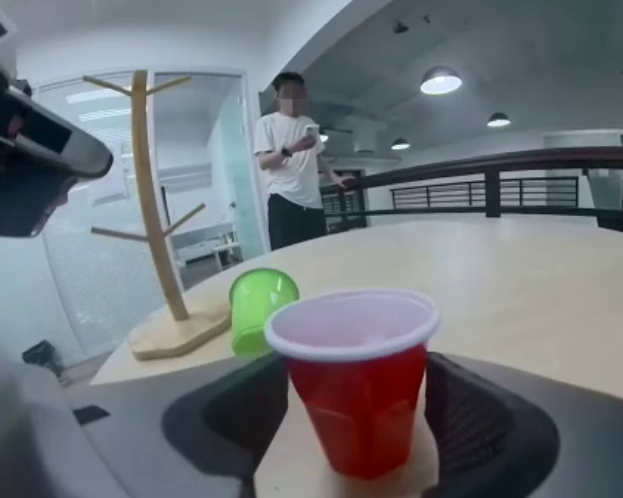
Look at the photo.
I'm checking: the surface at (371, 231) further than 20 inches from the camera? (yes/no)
yes
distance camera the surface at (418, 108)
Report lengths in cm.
452.6 centimeters
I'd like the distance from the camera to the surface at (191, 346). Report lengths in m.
0.232 meters
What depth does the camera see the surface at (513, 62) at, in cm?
218.7 centimeters
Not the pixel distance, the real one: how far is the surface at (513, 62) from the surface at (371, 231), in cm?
481.7 centimeters
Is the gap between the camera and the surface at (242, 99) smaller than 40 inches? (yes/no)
no
